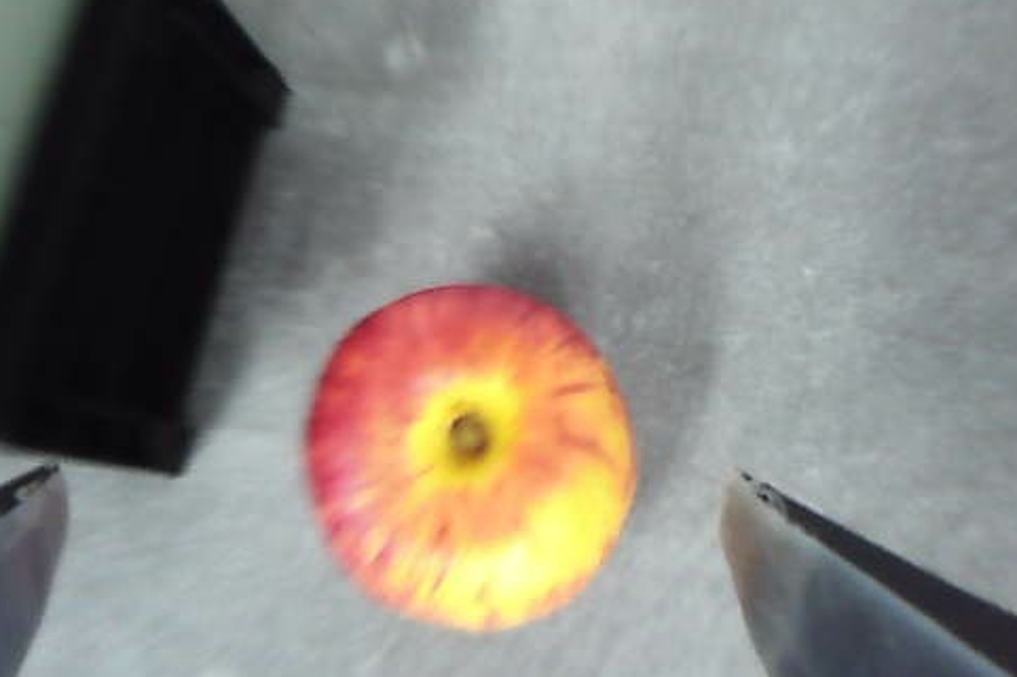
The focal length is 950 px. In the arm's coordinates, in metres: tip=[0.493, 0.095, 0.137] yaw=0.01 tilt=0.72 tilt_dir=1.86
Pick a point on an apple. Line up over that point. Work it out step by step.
Apple: at (472, 443)
Spot straight below the gripper: (476, 526)
Offset right in the image ≈ -0.001 m
Offset up in the image ≈ 0.016 m
Image right, in the arm's axes = (cos(yaw), sin(yaw)) = (cos(0.01), sin(0.01)) = (1.000, 0.010)
Image up, in the arm's axes = (-sin(yaw), cos(yaw)) = (-0.010, 1.000)
Move = offset right × image right + offset up × image up = -0.001 × (1.000, 0.010) + 0.016 × (-0.010, 1.000) = (-0.001, 0.016) m
Goal = tip + move = (0.493, 0.095) + (-0.001, 0.016) = (0.492, 0.111) m
Length of the move = √((-0.001)² + 0.016²) = 0.016 m
Already lined up (within 0.02 m)? 0.016 < 0.02, so yes
